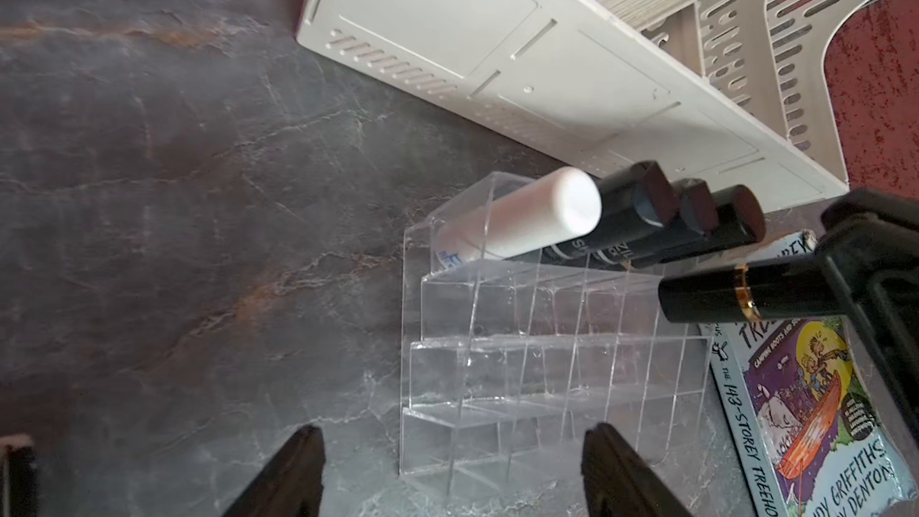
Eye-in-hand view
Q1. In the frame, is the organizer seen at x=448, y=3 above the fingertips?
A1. Yes.

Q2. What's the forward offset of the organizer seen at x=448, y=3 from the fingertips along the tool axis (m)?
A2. 0.107 m along the approach axis.

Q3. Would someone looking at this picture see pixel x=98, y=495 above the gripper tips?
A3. No.

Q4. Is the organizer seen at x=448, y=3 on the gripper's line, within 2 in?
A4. No

